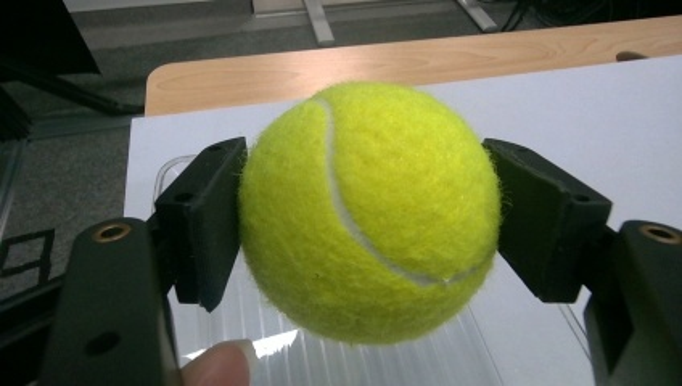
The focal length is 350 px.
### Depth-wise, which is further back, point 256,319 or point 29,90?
Point 29,90.

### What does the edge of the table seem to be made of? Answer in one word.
Wood

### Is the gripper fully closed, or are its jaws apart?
Its jaws are apart, with an object held between them.

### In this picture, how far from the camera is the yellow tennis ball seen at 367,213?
Around 0.074 meters.

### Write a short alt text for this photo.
A robot gripper holds a yellow-green tennis ball above a table with a white surface and a clear plastic container.

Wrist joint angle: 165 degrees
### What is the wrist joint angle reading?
165 degrees

